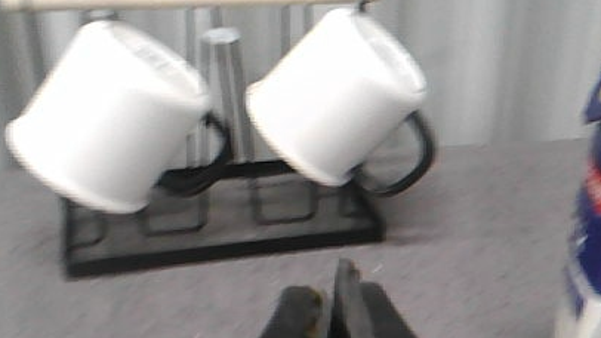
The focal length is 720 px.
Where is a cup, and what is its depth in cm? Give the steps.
Position in the image: (98, 134)
Edges: (49, 72), (205, 189)
Apparent size = sqrt((205 - 49)^2 + (189 - 72)^2) = 195 px
Real size ≈ 12.4 cm
Distance = focal length * real size / apparent size = 720 * 12.4 / 195 = 45.8 cm
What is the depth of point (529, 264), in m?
0.515
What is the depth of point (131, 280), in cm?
48.6
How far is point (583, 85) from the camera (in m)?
0.746
